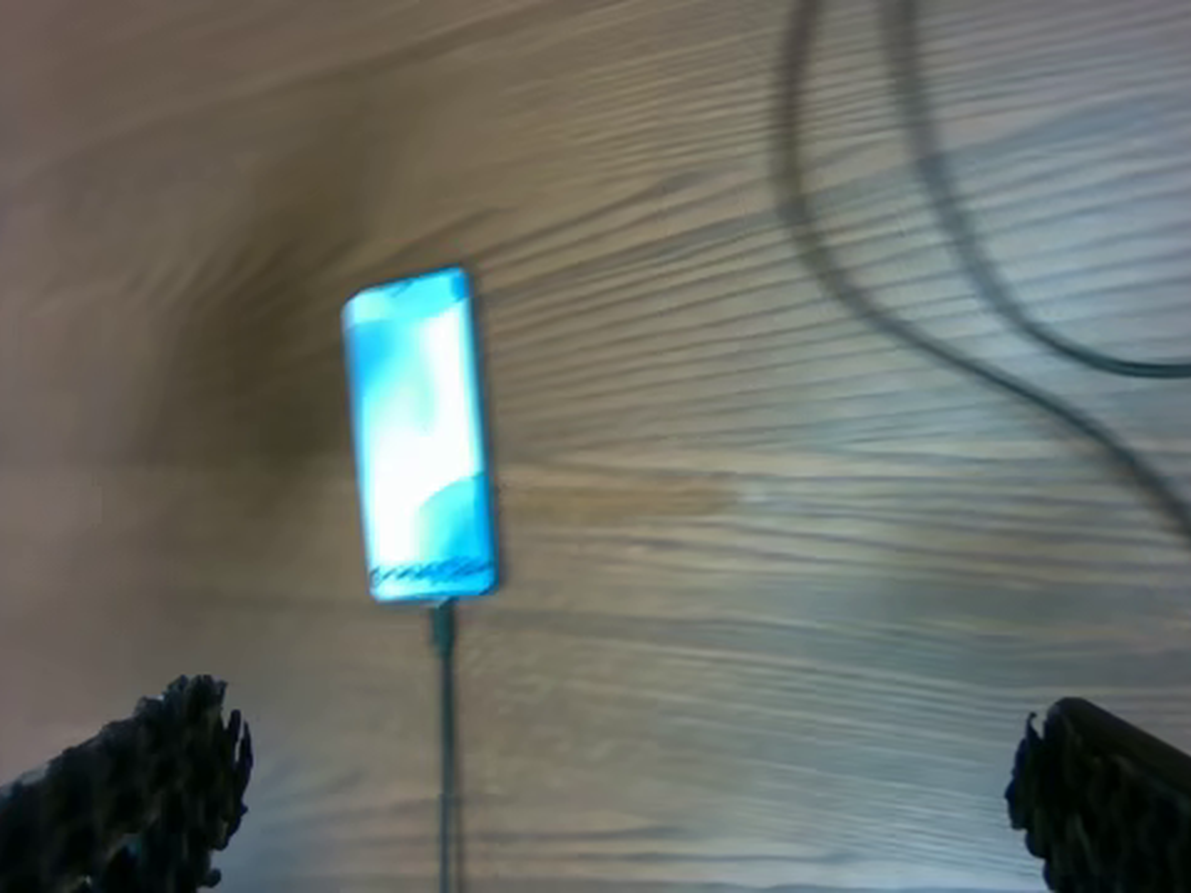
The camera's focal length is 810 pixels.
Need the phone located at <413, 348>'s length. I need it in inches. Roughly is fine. 6 inches
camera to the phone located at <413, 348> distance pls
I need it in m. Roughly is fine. 0.40 meters
